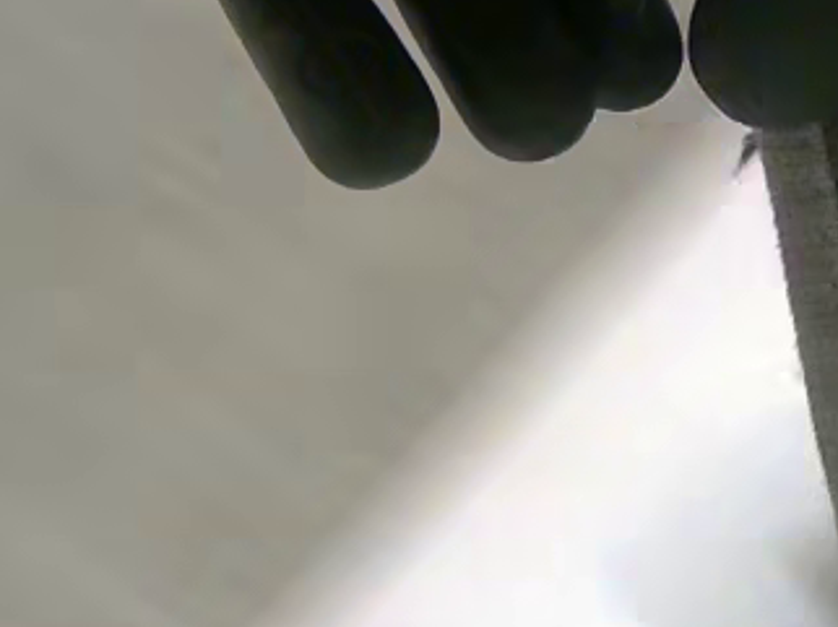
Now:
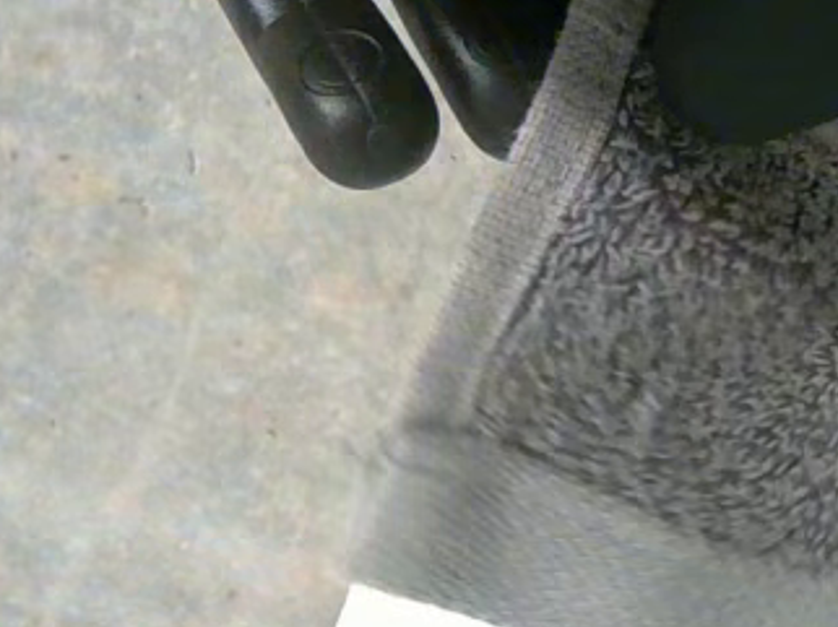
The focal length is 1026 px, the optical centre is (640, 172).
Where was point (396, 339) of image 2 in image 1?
[364, 492]
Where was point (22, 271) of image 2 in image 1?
[88, 337]
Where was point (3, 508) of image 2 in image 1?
out of view
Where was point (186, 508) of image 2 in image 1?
[132, 579]
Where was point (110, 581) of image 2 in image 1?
[43, 622]
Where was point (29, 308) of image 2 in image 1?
[81, 369]
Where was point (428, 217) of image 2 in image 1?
[430, 398]
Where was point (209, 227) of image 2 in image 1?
[252, 350]
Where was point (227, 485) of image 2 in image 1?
[175, 570]
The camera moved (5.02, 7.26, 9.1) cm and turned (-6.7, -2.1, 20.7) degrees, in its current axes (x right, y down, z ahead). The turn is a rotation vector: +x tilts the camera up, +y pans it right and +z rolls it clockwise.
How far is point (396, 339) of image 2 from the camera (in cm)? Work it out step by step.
Same point in image 1: (364, 492)
Lens distortion: small
Without the rotation = (364, 492) rotated by (6.7, 2.1, -20.7) degrees = (516, 431)
Parallax in x = 516 - 396 = 120 px
Pixels from centre = 516 - 640 = -124 px
Depth = (focal length * move right - pixels from centre * move ahead) / parallax = (1026 * 5.02 - (-124) * 9.1) / 120 = (5150.52 - (-1128.4)) / 120 = 6278.92 / 120 = 52.3 cm
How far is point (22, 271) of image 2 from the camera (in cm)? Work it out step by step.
Same point in image 1: (88, 337)
Lens distortion: small
Without the rotation = (88, 337) rotated by (6.7, 2.1, -20.7) degrees = (215, 386)
Parallax in x = 215 - 22 = 193 px
Pixels from centre = 215 - 640 = -425 px
Depth = (focal length * move right - pixels from centre * move ahead) / parallax = (1026 * 5.02 - (-425) * 9.1) / 193 = (5150.52 - (-3867.5)) / 193 = 9018.02 / 193 = 46.7 cm
